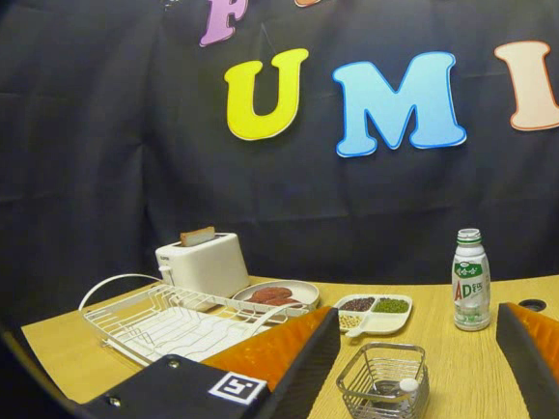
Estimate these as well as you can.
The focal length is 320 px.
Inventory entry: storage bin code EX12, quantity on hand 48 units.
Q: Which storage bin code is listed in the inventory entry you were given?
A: The storage bin code listed is EX12.
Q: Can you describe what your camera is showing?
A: My gripper's fingers frame a table with a white toaster holding bread, a white wire rack, a plate of brown food, a divided dish, a small wire basket and a white and green bottle, with colourful letters on a black cloth behind.
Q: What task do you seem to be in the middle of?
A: I seem to be reaching over a table of kitchen items with an open gripper that isn't holding anything, though the exact task isn't clear.
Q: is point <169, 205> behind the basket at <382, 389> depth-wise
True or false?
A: True.
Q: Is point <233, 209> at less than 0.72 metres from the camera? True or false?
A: False.
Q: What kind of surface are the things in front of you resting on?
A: They are resting on a light wood-coloured table with a black cloth hanging behind it.
